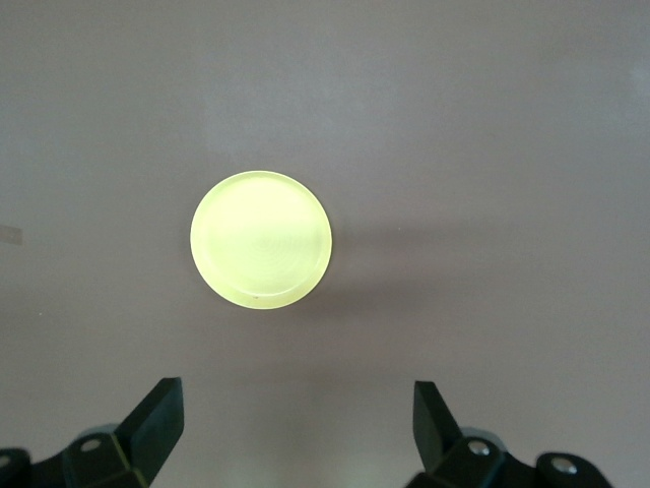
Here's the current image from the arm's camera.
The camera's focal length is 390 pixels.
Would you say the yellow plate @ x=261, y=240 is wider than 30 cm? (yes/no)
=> No
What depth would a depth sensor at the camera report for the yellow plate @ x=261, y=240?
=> 53.1 cm
